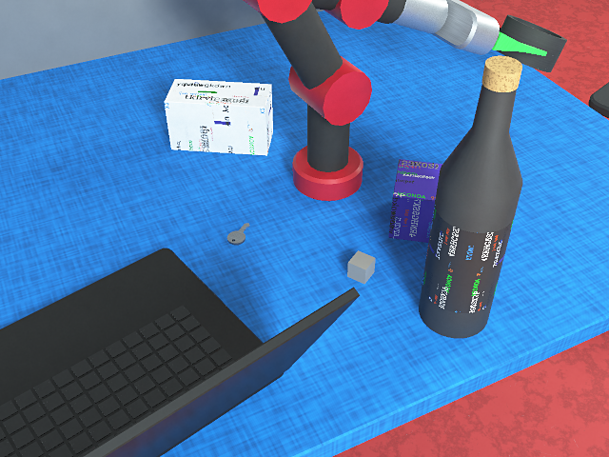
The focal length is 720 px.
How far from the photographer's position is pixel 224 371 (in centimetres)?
48.4

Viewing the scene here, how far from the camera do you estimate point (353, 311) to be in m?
0.784

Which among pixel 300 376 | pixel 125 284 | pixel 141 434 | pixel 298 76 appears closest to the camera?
pixel 141 434

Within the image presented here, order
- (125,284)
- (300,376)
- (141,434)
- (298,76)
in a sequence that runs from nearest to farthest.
(141,434) → (300,376) → (125,284) → (298,76)

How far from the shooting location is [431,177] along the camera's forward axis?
85.4 centimetres

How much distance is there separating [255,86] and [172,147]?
144 millimetres

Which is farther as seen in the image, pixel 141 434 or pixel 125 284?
pixel 125 284

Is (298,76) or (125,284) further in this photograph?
(298,76)

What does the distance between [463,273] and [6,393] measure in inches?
17.87

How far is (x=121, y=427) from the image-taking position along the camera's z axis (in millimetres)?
664

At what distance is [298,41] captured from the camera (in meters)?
0.767

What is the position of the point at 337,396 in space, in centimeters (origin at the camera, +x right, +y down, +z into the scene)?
(3.2, 16.4, 70.2)

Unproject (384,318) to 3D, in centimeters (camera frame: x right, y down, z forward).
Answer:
(8.7, 9.7, 77.7)

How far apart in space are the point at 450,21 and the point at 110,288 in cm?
52.1

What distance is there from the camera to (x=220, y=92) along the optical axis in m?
0.973

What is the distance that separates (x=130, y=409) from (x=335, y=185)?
0.378 m

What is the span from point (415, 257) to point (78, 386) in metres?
0.398

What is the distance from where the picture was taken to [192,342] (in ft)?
2.416

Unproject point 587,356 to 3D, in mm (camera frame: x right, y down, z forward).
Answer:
(714, 323, 1799)

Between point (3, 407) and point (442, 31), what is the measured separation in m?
0.657

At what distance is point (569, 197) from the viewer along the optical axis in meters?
0.931

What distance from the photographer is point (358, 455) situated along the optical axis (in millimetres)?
1596
